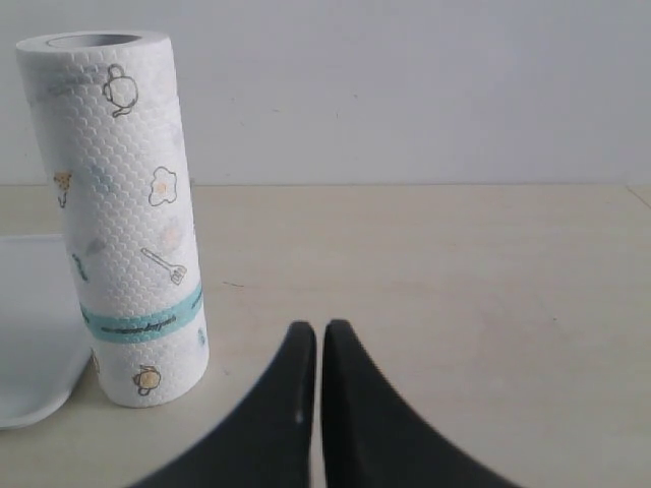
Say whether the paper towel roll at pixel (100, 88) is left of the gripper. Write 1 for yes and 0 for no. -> 1
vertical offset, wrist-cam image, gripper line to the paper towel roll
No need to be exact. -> up 0.05m
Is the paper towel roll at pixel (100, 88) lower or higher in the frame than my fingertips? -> higher
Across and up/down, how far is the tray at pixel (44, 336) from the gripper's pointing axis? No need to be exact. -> left 0.24m / down 0.17m
